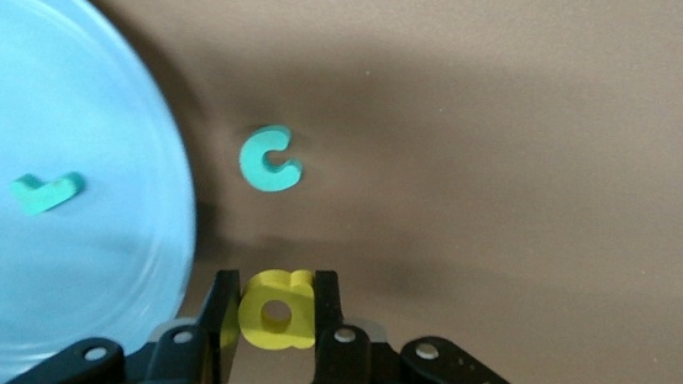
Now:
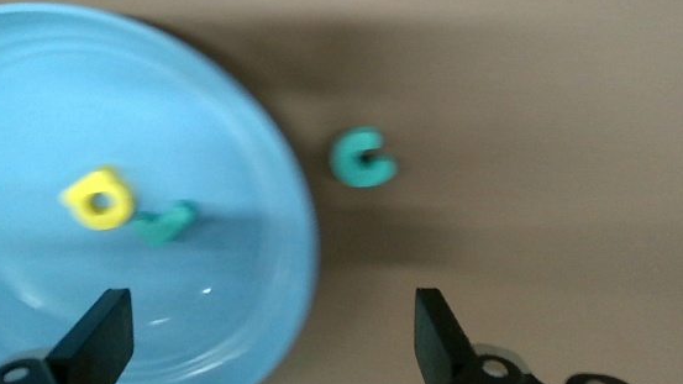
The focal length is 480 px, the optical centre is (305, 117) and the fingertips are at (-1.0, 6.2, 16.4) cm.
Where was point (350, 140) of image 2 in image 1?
[262, 137]
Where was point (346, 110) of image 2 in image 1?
[267, 104]
